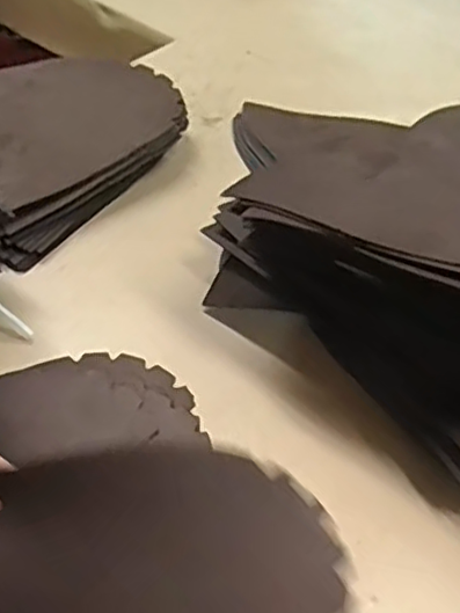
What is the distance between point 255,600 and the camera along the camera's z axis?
408 millimetres

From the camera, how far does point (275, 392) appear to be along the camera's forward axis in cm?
58.4

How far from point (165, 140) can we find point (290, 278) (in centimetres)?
24.8

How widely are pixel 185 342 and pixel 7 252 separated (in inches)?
7.14

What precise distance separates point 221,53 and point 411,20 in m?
0.26

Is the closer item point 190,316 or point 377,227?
point 377,227

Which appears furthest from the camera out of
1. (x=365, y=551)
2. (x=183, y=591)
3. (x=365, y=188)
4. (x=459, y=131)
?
(x=459, y=131)

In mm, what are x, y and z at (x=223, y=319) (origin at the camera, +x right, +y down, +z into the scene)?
(-6, 13, 642)

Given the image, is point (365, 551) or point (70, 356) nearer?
point (365, 551)

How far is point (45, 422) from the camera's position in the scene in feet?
1.73

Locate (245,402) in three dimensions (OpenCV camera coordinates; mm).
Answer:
(12, 79, 572)

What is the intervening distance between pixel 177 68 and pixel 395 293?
1.583 feet

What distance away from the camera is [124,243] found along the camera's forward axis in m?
0.69

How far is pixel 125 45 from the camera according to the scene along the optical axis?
104.9cm

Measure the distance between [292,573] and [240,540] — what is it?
38mm

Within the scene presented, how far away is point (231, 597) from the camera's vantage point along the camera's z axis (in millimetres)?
408

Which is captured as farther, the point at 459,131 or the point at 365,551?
the point at 459,131

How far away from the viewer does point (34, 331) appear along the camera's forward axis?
1.997 ft

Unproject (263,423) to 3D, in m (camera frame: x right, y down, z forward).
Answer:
(0.027, 0.093, 0.557)

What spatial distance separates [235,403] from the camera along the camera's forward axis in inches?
22.47

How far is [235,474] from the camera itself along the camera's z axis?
42.9 cm

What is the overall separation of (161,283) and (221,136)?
227mm

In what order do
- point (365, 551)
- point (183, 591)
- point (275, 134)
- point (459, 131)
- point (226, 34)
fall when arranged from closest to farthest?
point (183, 591)
point (365, 551)
point (459, 131)
point (275, 134)
point (226, 34)
